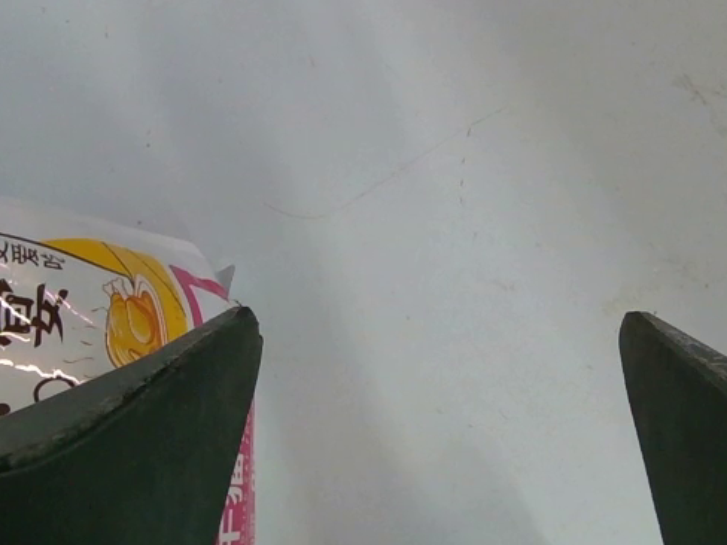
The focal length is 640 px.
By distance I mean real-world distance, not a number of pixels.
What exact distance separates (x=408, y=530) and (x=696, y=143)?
0.279 m

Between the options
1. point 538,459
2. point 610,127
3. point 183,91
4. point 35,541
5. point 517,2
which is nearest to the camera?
point 35,541

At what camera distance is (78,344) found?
10.27 inches

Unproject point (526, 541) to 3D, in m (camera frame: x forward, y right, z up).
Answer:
(0.334, 0.086, -0.142)

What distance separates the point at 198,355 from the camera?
4.75 inches

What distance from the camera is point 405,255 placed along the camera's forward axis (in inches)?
15.55

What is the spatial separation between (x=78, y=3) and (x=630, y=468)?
52.7cm

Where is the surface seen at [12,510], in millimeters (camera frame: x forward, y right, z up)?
(72, -36, -25)

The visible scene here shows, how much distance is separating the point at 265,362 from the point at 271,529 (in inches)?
3.73

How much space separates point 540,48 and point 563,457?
0.257 meters

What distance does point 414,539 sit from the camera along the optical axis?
0.351m

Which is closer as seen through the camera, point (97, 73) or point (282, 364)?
point (282, 364)

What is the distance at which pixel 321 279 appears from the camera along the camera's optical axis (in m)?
0.407

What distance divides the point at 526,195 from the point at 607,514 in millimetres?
185

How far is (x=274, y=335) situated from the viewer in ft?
1.331

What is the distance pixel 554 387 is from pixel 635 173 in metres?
0.137

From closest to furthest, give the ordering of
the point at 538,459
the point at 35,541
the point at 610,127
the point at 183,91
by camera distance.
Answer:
the point at 35,541
the point at 538,459
the point at 610,127
the point at 183,91

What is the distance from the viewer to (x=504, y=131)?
39.8cm

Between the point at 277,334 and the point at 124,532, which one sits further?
the point at 277,334

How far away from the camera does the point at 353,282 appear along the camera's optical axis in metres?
0.400

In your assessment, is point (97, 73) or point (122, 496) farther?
point (97, 73)

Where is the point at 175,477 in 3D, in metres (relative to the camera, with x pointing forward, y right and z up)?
(0.111, -0.030, -0.034)

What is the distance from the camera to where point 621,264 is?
13.99 inches
